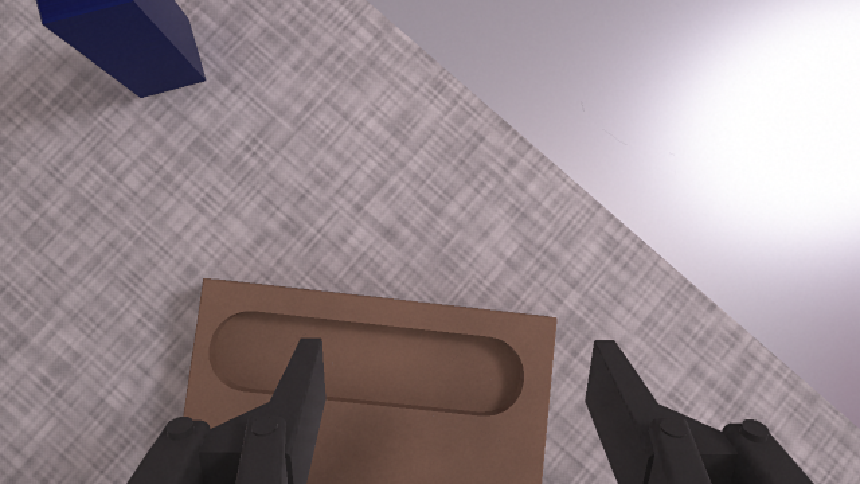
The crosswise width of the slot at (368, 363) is 2.6 cm.
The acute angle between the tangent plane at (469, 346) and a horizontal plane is 0°.
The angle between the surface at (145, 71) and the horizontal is 90°.
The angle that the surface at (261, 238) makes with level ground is 0°.
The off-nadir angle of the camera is 6°.
